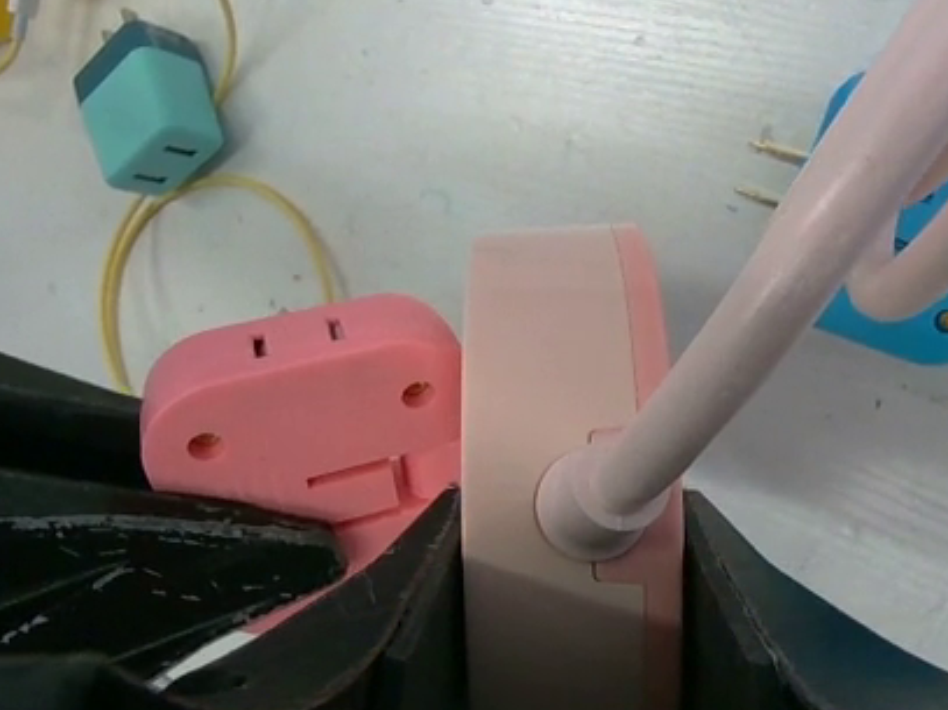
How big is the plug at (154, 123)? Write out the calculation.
Real size ≈ 5.5 cm
Endpoints: (122, 26), (176, 187)
Size in the image = √((176 − 122)² + (187 − 26)²) = 170 px
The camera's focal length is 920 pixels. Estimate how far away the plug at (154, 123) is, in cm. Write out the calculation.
Distance from the camera = focal length × real size / size in the image = 920 × 5.5 / 170 = 29.8 cm
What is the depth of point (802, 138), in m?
0.24
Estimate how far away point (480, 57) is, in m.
0.28
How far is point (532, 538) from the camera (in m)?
0.11
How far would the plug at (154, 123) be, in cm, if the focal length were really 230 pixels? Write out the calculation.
Distance from the camera = focal length × real size / size in the image = 230 × 5.5 / 170 = 7.4 cm
